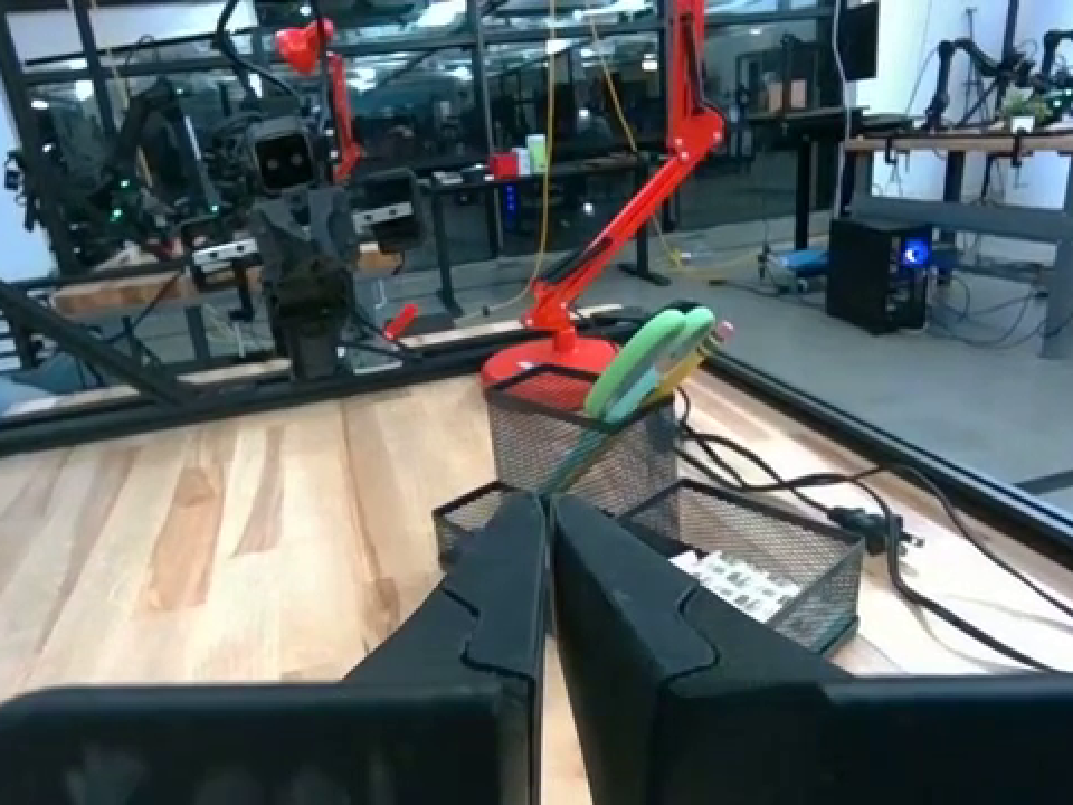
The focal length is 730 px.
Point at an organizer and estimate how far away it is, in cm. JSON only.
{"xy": [705, 517], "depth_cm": 39.7}
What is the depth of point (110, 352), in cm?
68.3
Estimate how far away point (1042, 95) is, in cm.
312.7
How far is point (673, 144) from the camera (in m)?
0.69
